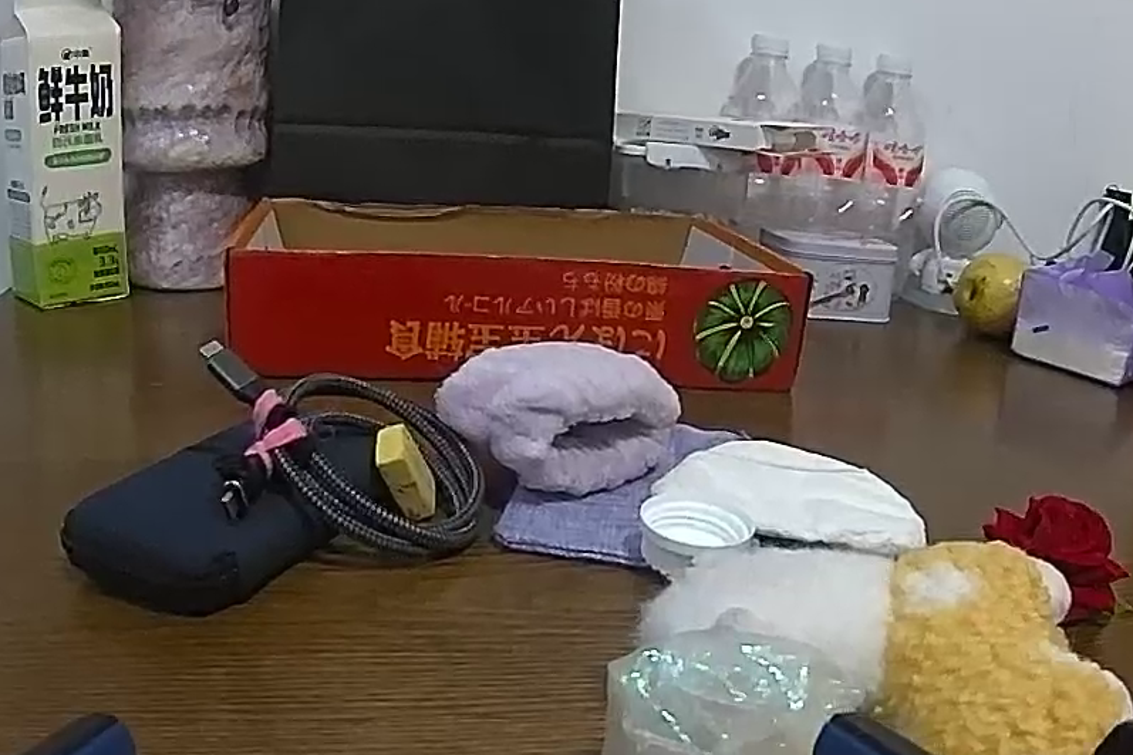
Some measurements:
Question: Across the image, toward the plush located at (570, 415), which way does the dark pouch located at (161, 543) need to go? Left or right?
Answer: Right

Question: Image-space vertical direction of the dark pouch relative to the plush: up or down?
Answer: Down

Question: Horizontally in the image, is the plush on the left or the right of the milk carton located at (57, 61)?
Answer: Right

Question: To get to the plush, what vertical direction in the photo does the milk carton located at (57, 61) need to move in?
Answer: Down

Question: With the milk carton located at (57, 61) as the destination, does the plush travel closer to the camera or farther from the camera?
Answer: Farther

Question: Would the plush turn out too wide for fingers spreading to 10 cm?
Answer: No

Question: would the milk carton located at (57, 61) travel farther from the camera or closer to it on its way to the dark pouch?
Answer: Closer

